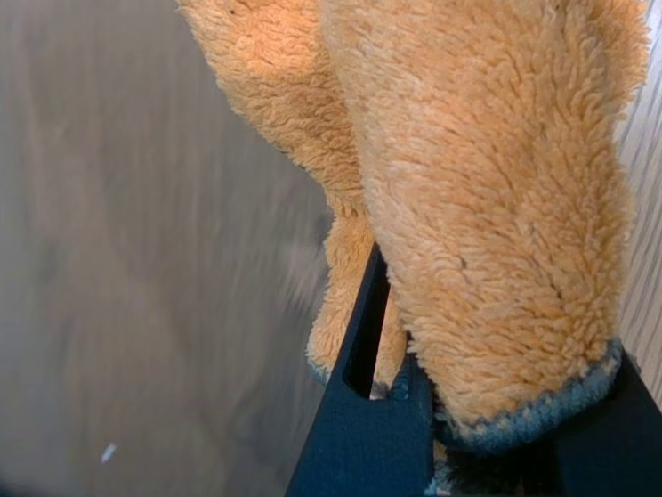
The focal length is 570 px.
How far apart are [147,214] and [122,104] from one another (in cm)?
6.8

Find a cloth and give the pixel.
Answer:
(470, 186)

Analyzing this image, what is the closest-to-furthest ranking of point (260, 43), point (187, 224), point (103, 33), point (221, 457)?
point (260, 43)
point (103, 33)
point (187, 224)
point (221, 457)

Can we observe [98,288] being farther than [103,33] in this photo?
Yes

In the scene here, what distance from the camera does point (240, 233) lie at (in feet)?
1.230

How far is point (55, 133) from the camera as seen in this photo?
36.9 centimetres

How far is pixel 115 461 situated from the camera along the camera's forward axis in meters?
0.470

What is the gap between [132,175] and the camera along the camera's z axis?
0.371 metres

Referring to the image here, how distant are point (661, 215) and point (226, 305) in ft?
0.937

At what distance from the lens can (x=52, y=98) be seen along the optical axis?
1.183 feet

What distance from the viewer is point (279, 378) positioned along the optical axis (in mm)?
415

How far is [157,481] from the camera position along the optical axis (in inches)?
18.57

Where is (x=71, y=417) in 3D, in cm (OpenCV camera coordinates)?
(-19.2, 12.6, 45.8)

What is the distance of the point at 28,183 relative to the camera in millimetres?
386

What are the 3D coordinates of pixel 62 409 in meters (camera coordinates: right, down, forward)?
(-0.197, 0.119, 0.457)

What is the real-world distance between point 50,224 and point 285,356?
0.570ft

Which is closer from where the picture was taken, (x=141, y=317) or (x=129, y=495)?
(x=141, y=317)

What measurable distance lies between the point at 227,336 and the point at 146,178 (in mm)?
118
